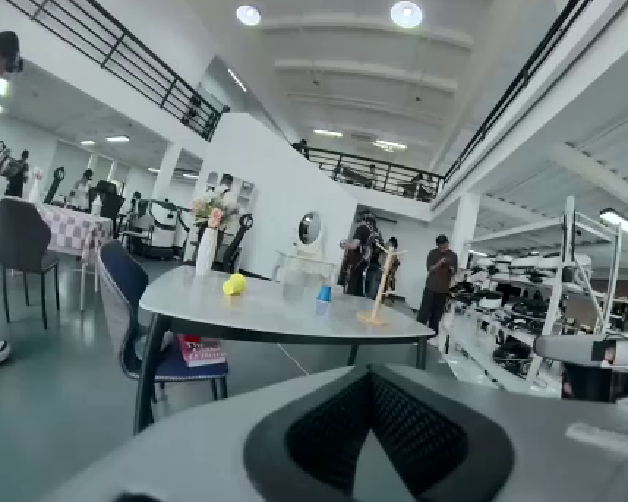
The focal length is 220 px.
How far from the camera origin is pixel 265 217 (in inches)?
181.40

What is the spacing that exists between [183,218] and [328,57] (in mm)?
5710

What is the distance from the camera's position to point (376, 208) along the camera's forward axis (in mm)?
5419

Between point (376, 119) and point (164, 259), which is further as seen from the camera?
point (376, 119)

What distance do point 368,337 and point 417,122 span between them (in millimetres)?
8063

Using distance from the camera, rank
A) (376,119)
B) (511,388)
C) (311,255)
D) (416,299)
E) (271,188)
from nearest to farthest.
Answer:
(511,388) → (311,255) → (271,188) → (416,299) → (376,119)

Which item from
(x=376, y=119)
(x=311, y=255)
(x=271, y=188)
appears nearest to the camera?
(x=311, y=255)

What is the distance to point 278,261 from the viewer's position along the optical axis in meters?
3.520

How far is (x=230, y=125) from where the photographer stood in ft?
16.537

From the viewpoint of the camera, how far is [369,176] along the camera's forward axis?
19.869 ft

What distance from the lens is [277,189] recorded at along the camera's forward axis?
4.569 m

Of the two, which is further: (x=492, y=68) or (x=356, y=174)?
(x=356, y=174)

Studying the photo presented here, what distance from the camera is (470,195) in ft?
8.823

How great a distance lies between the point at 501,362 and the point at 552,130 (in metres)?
2.007

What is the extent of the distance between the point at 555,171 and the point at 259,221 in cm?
502.2

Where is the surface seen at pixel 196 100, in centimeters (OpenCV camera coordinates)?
(-302.7, -364.3, 477.6)

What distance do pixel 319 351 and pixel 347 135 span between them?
8.279m

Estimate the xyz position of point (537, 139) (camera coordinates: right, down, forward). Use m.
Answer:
(1.850, -1.009, 1.174)

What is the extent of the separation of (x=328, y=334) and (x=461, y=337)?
2490 millimetres

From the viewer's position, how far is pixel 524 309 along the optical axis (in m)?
1.128

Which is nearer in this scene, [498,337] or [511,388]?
[511,388]

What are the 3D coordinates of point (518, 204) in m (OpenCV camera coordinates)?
(3.504, -0.873, 2.786)

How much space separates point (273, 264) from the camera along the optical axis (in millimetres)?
4553
